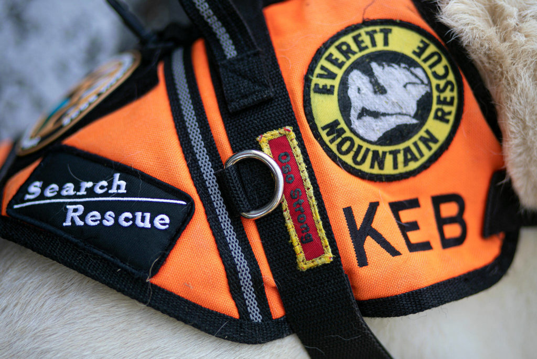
length (the reflective gray stripe at pixel (213, 184)) (cm) = 15
width of the silver metal ring at pixel (274, 173) (cm) = 3
the reflective gray stripe at pixel (213, 184) z distance from camera (cm) = 26
d(the black rectangular patch at pixel (105, 207), the reflective gray stripe at pixel (213, 184)) (cm) = 6
